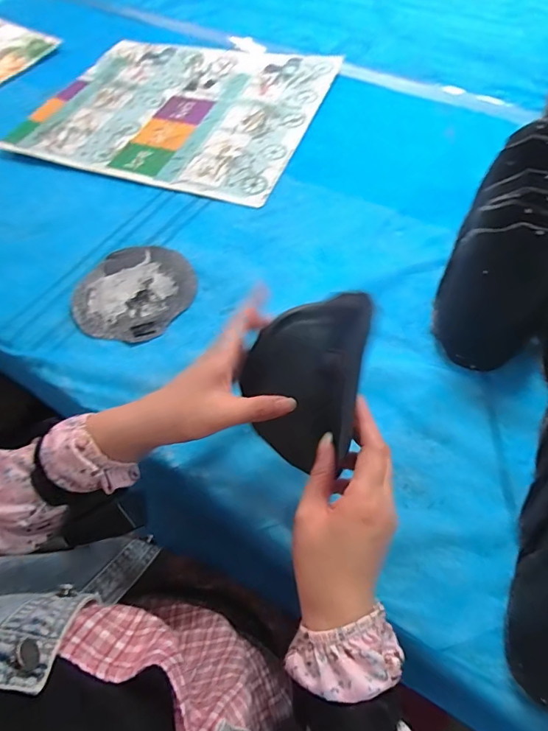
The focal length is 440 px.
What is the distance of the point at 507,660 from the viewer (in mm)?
327

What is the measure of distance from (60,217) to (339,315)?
0.481m

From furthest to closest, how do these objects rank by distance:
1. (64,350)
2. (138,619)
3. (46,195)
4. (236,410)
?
(46,195) → (64,350) → (236,410) → (138,619)

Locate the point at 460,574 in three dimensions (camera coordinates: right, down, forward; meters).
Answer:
(0.151, 0.169, 0.359)

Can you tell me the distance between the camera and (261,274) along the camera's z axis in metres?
0.538

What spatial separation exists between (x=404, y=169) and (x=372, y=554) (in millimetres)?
520

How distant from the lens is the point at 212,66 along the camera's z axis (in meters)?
0.822

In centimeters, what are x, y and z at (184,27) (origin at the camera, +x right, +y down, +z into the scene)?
(-20.3, -76.5, 100.5)

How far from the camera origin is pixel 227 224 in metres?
0.598

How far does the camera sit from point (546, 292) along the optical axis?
0.403 m

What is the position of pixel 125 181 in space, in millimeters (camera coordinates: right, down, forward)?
(-222, -275, 663)

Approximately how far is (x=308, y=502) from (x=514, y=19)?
99.9cm

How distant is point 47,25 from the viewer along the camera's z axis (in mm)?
1034

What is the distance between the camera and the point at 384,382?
43.9cm

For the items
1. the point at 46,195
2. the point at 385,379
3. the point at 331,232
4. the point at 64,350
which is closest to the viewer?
the point at 385,379

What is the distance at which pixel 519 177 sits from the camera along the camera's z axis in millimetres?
440

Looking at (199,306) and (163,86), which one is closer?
(199,306)

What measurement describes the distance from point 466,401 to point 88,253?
0.497 metres

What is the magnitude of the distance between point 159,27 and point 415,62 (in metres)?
0.582

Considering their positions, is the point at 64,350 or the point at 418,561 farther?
the point at 64,350

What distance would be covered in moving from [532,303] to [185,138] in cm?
57.1

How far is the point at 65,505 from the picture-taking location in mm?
364
